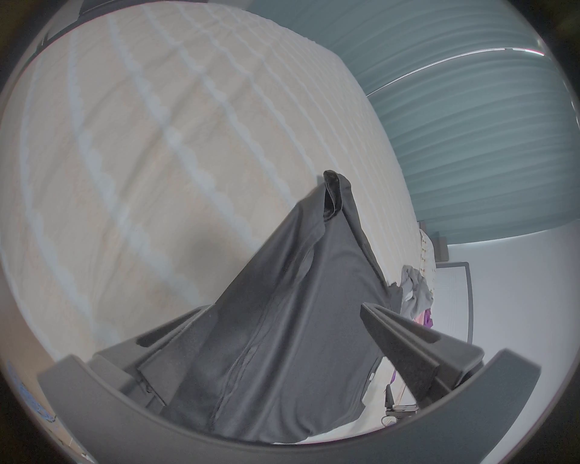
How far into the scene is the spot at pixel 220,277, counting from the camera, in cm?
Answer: 13.0 centimetres
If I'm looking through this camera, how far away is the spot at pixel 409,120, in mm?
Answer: 886 millimetres
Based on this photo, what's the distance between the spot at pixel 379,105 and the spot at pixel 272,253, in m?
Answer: 1.512 metres
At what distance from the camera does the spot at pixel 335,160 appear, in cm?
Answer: 28.5 centimetres
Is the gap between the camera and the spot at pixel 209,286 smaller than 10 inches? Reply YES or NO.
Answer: YES
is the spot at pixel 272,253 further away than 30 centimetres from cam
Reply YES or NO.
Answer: NO
